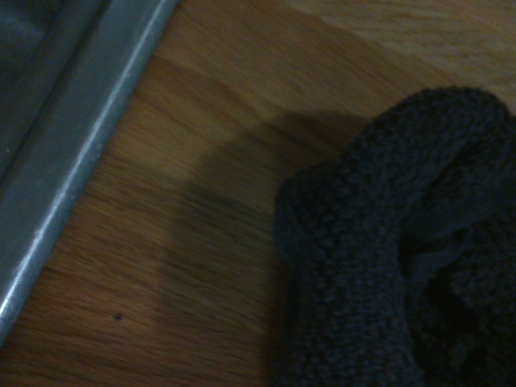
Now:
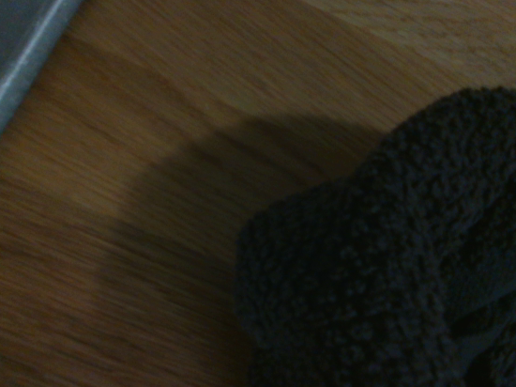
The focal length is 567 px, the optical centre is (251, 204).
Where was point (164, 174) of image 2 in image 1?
[228, 152]
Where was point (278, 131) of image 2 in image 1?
[310, 120]
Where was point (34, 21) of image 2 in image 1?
[135, 46]
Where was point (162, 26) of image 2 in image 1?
[223, 46]
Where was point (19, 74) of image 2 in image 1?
[127, 84]
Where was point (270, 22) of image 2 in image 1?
[303, 39]
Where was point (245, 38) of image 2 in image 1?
[284, 52]
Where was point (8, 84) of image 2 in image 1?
[120, 91]
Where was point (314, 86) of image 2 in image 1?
[337, 86]
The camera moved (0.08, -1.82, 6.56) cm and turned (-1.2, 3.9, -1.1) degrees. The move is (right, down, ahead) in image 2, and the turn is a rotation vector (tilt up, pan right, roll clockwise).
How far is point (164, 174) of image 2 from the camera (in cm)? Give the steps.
In image 1: (228, 152)
Lens distortion: small
Corrected for the turn = (228, 152) rotated by (1.2, -3.9, 1.1) degrees = (190, 139)
Parallax in y = 139 - 174 = -35 px
Pixels from centre = 139 - 204 = -65 px
Depth = (focal length · move down - pixels from centre · move ahead) / parallax = (567 · (-1.82) - (-65) · 6.56) / (-35) = (-1031.94 - (-426.4)) / (-35) = -605.54 / (-35) = 17.3 cm
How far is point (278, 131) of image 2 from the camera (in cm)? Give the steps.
In image 1: (310, 120)
Lens distortion: small
Corrected for the turn = (310, 120) rotated by (1.2, -3.9, 1.1) degrees = (273, 109)
Parallax in y = 109 - 131 = -22 px
Pixels from centre = 109 - 204 = -95 px
Depth = (focal length · move down - pixels from centre · move ahead) / parallax = (567 · (-1.82) - (-95) · 6.56) / (-22) = (-1031.94 - (-623.2)) / (-22) = -408.74 / (-22) = 18.6 cm
